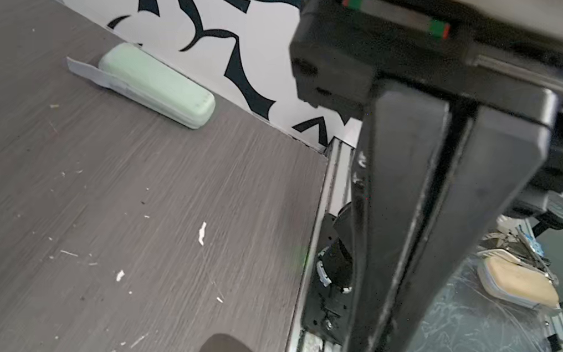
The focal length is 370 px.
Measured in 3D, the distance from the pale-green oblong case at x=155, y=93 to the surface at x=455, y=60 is 56.3 centimetres.
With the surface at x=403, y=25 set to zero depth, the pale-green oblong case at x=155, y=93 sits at 50.0 centimetres.
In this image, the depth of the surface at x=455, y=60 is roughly 8.9 centimetres.
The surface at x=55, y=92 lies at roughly 56.0 centimetres from the camera.
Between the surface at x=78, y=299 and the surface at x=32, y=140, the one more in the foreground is the surface at x=78, y=299.
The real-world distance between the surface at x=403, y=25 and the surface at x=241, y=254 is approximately 45.1 centimetres.
